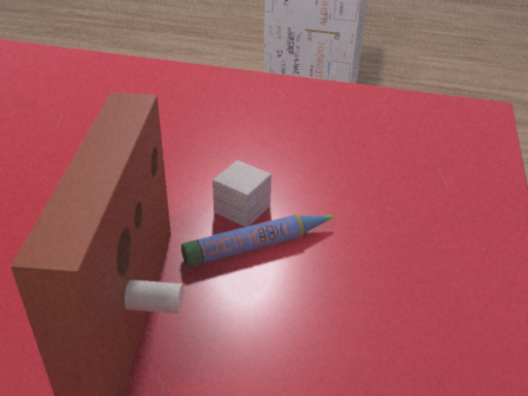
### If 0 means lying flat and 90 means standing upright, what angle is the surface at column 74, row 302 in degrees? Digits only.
90

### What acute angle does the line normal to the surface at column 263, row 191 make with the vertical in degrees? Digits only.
90

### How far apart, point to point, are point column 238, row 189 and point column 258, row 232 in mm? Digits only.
35

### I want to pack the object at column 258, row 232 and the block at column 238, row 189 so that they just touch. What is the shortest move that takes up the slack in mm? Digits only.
11

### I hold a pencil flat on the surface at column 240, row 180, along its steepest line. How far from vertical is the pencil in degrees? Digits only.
90

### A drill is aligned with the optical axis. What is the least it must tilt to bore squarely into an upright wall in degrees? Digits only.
39

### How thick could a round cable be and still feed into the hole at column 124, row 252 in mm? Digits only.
26

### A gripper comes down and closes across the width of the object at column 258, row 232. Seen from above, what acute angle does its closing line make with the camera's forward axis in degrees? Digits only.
22

